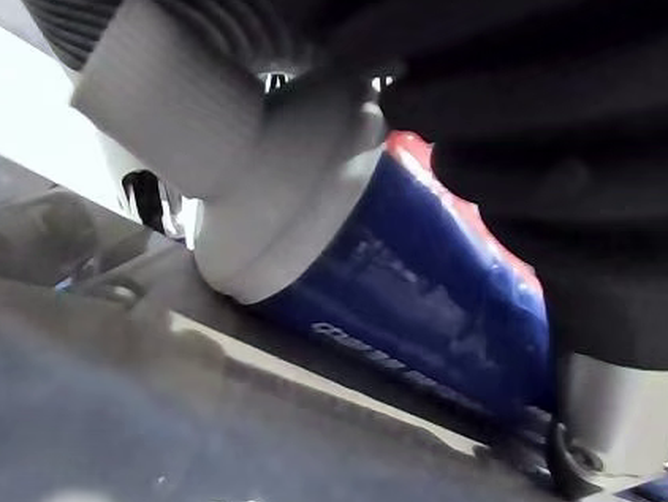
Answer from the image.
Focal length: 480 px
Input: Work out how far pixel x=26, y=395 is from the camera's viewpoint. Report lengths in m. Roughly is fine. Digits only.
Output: 0.07
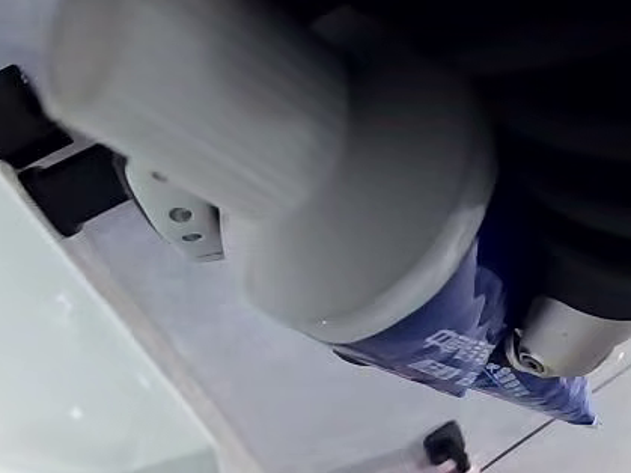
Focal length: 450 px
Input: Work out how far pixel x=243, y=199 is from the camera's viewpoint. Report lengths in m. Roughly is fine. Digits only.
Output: 0.07
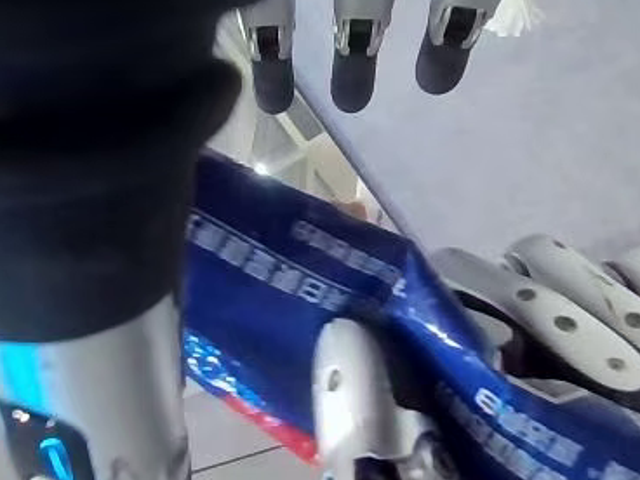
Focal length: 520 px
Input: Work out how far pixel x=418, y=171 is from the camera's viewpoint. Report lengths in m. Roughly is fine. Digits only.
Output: 0.55
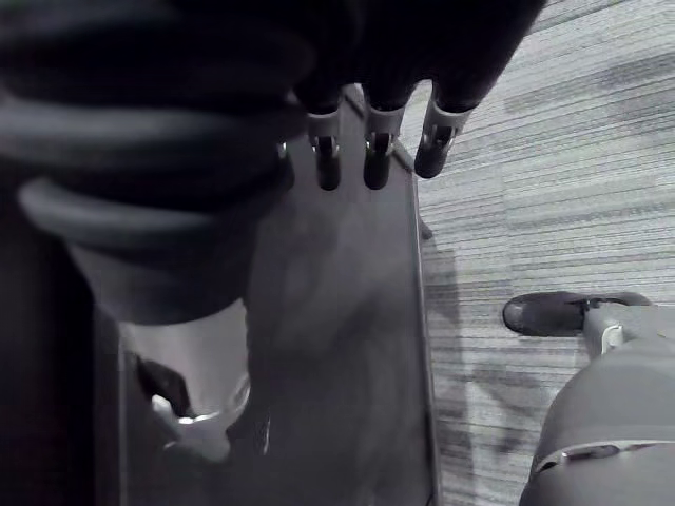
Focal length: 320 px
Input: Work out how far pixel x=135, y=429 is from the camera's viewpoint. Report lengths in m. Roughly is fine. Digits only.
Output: 0.11
